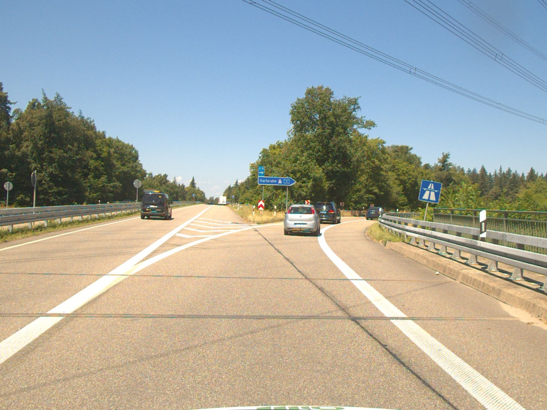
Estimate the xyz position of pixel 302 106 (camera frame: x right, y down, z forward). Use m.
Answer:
(4.04, -12.99, 75.92)

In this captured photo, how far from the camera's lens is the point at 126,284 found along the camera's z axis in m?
9.90

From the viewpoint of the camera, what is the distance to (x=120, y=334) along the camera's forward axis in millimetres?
6357

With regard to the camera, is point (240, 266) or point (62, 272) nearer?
point (62, 272)

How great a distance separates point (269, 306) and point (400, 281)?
4045 mm

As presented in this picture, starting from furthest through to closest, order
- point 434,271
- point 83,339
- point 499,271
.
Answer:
point 434,271, point 499,271, point 83,339

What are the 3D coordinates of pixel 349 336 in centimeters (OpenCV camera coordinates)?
(89, 146, 646)

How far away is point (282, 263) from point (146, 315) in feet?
22.3

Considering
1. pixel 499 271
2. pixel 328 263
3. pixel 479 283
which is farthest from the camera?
pixel 328 263

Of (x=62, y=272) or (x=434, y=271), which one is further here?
(x=434, y=271)

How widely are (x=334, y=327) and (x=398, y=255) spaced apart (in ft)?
35.2

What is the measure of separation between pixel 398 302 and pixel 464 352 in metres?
2.76

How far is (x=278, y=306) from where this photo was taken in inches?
322

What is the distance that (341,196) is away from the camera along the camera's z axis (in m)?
77.2

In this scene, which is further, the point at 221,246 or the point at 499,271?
the point at 221,246

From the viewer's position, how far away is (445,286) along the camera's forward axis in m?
10.7

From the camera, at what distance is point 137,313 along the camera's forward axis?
7450 millimetres

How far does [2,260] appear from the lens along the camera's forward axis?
42.7 feet

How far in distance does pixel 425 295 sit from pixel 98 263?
7577 millimetres

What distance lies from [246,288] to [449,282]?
4296mm

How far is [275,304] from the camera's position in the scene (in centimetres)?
840

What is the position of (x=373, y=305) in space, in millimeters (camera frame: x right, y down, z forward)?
(1532, 1468, 8461)

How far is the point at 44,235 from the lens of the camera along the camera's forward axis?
2039 centimetres
